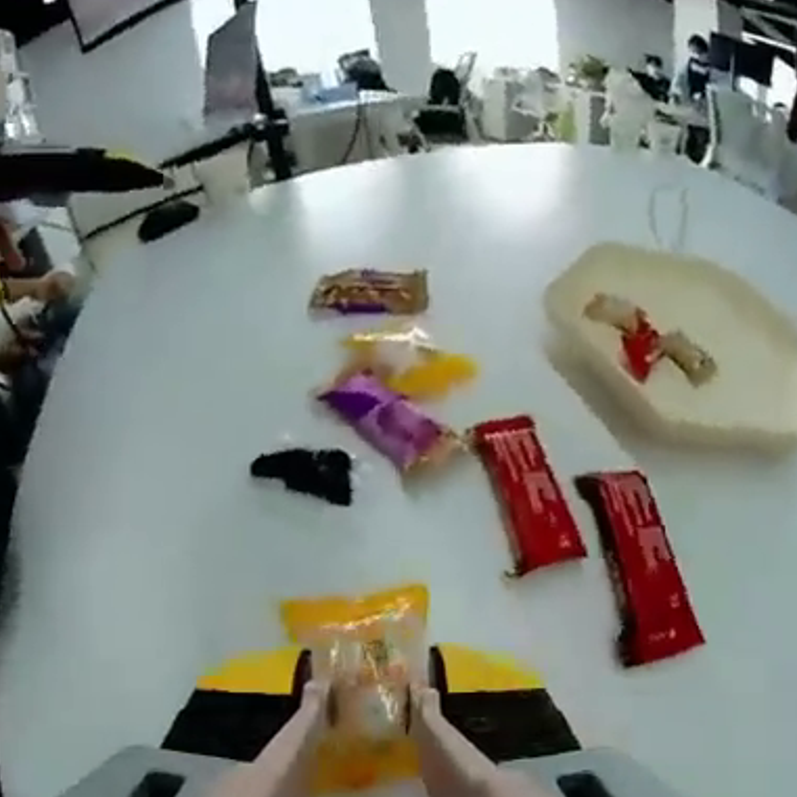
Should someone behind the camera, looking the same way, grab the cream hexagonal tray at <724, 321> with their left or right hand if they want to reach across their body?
left
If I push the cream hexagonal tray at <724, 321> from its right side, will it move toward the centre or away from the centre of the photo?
toward the centre
